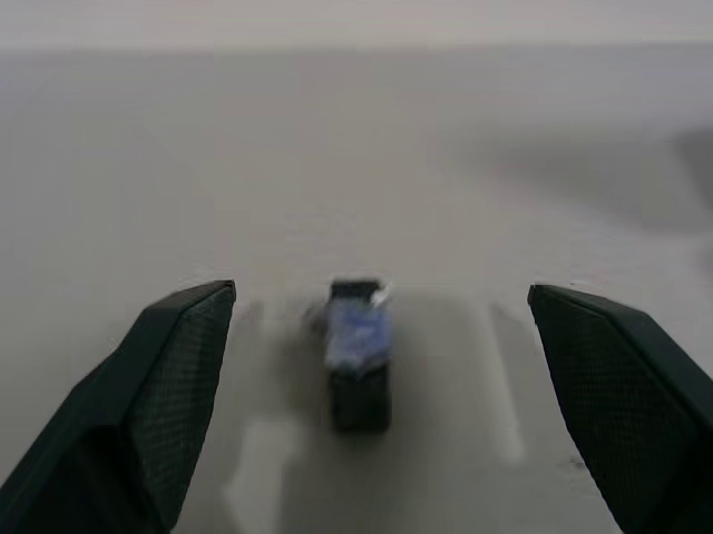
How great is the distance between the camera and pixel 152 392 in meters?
0.06

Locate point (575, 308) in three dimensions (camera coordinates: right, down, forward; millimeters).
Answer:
(42, 8, 83)

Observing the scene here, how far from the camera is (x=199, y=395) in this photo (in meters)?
0.08

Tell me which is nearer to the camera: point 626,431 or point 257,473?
point 626,431

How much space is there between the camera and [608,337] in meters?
0.07

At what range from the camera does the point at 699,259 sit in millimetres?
143

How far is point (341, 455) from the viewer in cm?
10.2

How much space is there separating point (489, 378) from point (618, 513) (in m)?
0.05

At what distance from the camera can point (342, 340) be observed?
9.9 centimetres

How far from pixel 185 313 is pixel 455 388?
0.230 feet

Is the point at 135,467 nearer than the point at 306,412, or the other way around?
the point at 135,467

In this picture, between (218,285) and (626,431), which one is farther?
(218,285)

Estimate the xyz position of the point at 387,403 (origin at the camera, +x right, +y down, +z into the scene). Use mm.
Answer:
(7, 31, 101)

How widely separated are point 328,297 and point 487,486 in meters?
0.06

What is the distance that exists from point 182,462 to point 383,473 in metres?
0.05

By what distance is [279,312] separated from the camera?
4.96 inches

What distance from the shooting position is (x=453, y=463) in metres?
0.10

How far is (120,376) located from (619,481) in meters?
0.08

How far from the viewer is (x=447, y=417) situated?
0.11 metres

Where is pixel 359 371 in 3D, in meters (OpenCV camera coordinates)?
(0.001, 0.022, 0.096)
